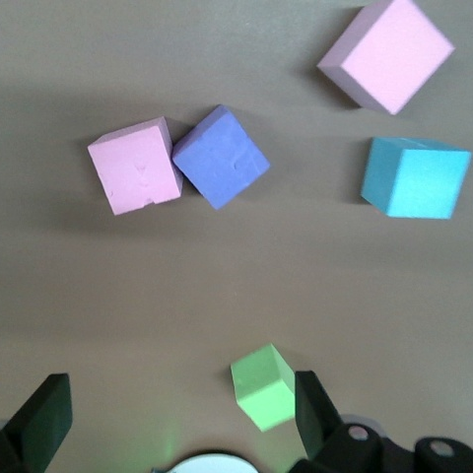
**How far is the lime-green cube displaced sideways from the gripper fingers?**
Right by 74mm

**Distance from the jaw tips to the lime-green cube along the approach axis?**
249mm

**How far do you have to raise or lower the gripper, in its own frame, to point straight at the lime-green cube?**
Down by 137mm

